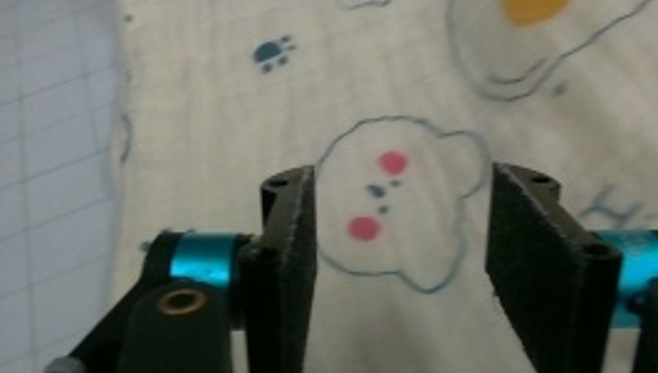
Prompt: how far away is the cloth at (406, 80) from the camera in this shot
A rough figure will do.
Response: 18 centimeters.

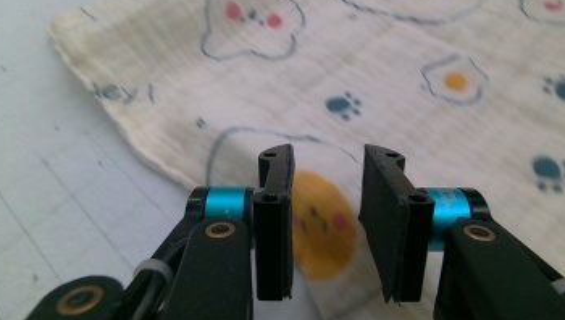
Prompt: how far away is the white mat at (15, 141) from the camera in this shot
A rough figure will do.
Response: 16 centimeters.

